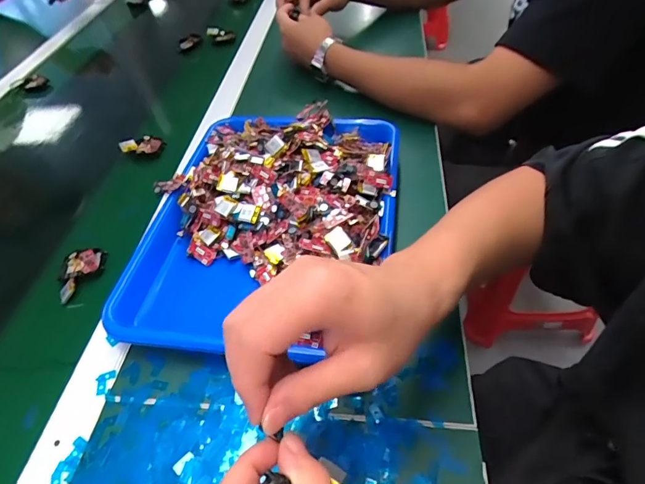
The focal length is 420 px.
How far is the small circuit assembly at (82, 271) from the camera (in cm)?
43.9
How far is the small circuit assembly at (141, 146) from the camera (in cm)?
58.6
